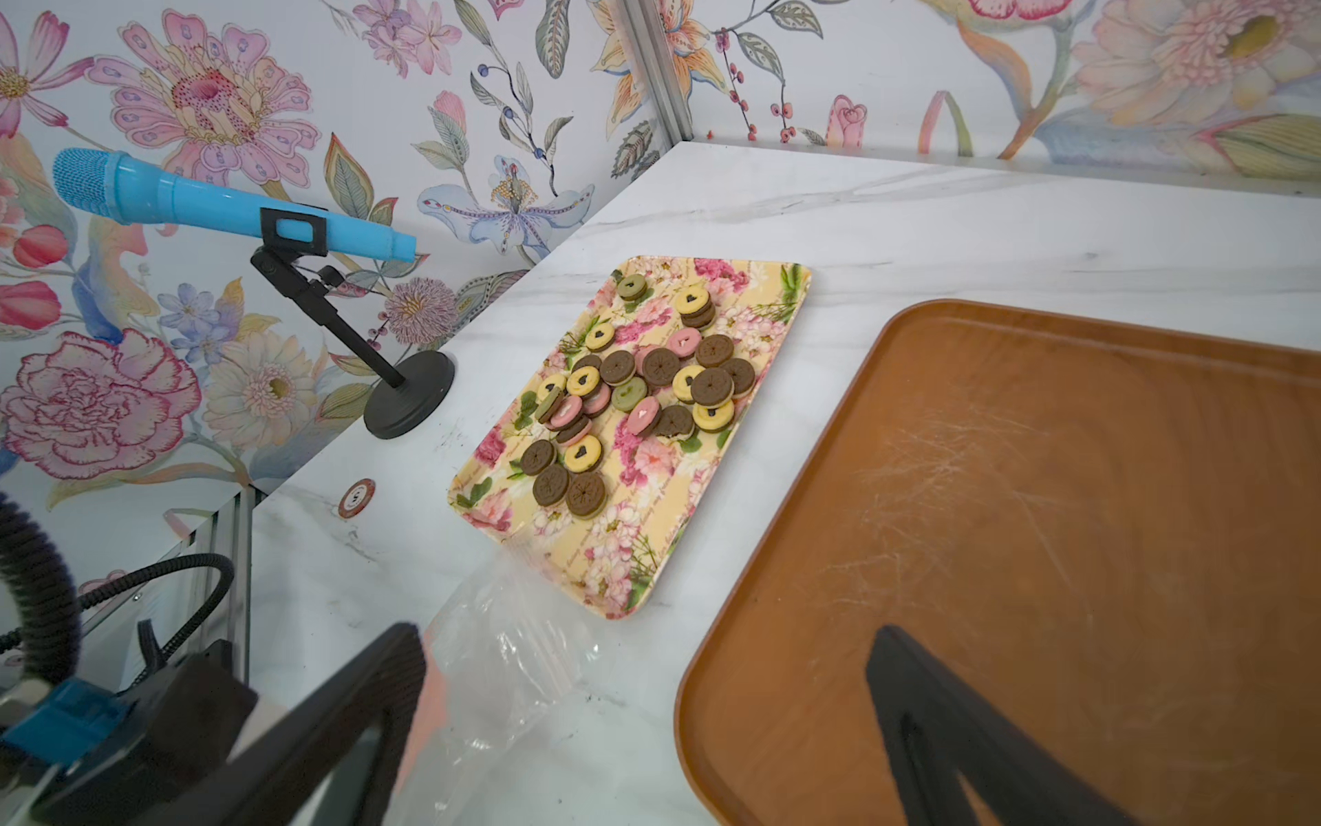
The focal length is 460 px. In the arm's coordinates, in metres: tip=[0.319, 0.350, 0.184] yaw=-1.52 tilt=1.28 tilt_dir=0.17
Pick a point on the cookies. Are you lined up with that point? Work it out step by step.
Cookies: at (638, 388)
Going straight down, the gripper lands at: (787, 785)
Offset right in the image ≈ -0.065 m
Offset up in the image ≈ 0.237 m
Image right, in the arm's axes = (cos(yaw), sin(yaw)) = (cos(-1.52), sin(-1.52)) = (0.051, -0.999)
Image up, in the arm's axes = (-sin(yaw), cos(yaw)) = (0.999, 0.051)
Move = offset right × image right + offset up × image up = -0.065 × (0.051, -0.999) + 0.237 × (0.999, 0.051) = (0.233, 0.077) m
Goal = tip + move = (0.319, 0.350) + (0.233, 0.077) = (0.552, 0.427) m
Length of the move = √(0.233² + 0.077²) = 0.245 m
Lined up (within 0.02 m)? 0.245 ≥ 0.02, so no
